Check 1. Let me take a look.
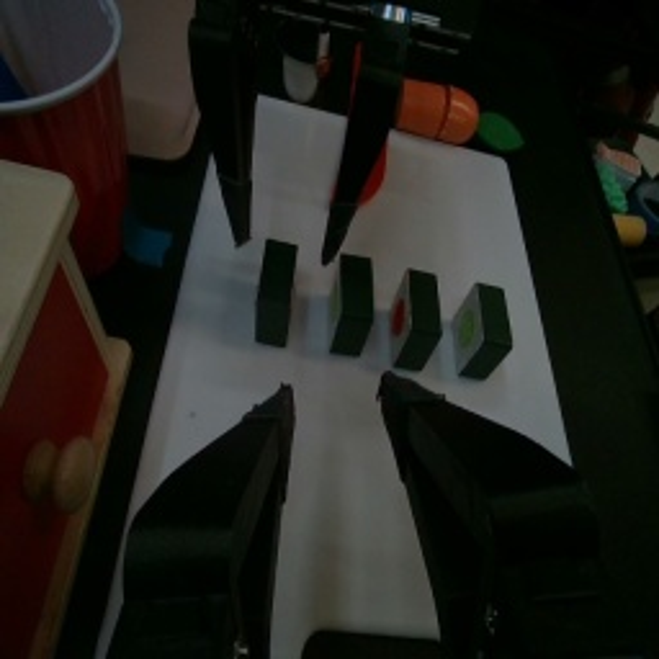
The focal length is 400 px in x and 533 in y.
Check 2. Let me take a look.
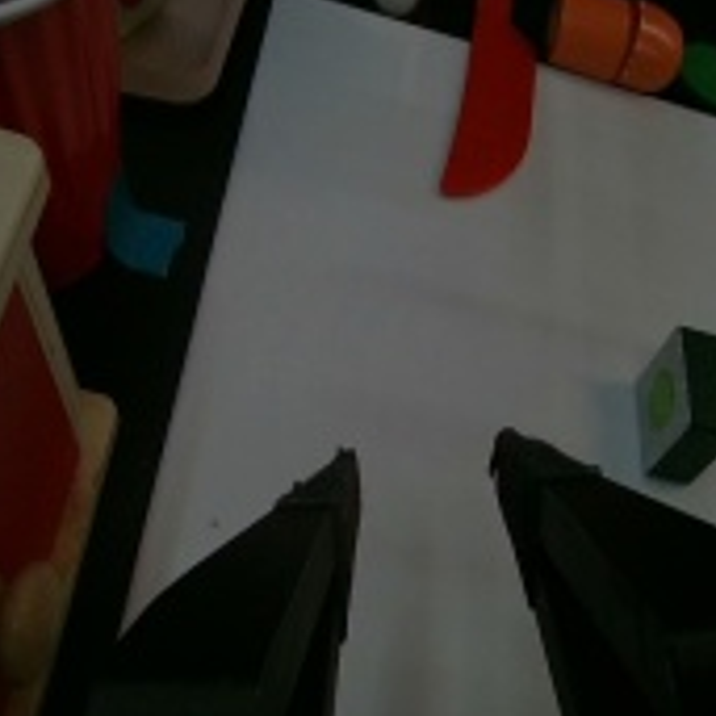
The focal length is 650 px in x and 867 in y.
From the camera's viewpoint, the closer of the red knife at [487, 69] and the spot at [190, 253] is the spot at [190, 253].
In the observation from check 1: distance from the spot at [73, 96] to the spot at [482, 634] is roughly 0.209 m
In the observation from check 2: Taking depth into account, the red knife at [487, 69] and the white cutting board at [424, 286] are 0.120 m apart.
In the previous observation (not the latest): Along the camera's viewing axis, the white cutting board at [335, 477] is 0.230 m out.
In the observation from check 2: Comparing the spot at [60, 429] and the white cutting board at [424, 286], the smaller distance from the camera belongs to the spot at [60, 429].
